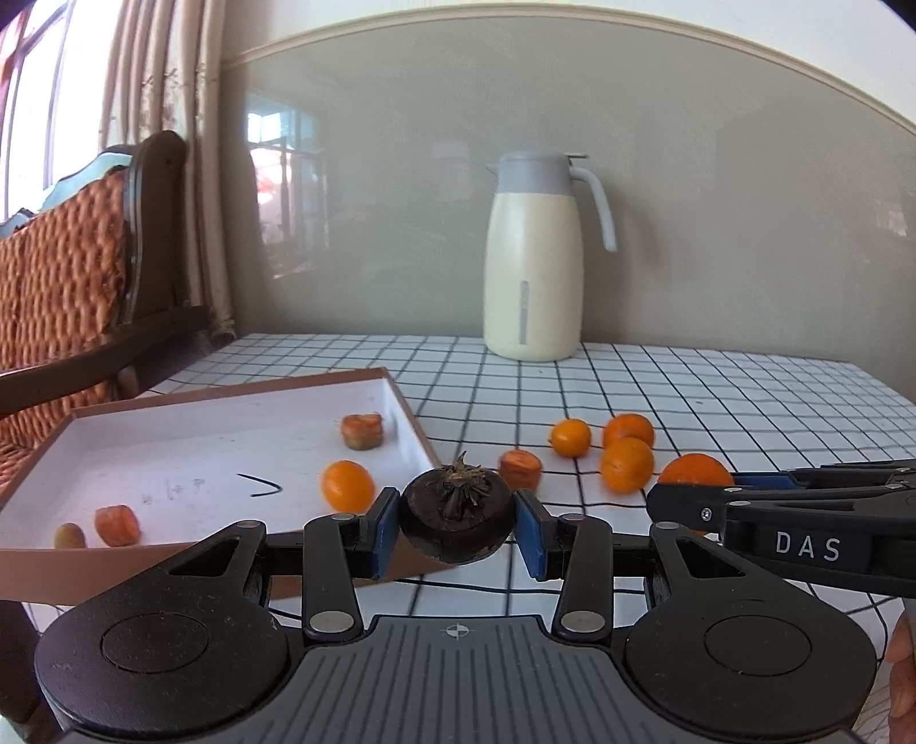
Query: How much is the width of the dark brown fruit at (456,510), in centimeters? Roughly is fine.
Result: 4 centimeters.
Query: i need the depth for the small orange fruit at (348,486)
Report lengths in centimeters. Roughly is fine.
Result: 25 centimeters.
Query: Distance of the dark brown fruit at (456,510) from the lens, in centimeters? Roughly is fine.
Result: 13 centimeters.
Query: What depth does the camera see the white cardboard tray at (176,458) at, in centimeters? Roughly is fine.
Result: 31 centimeters.
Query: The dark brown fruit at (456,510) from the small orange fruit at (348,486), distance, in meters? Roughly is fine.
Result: 0.14 meters.
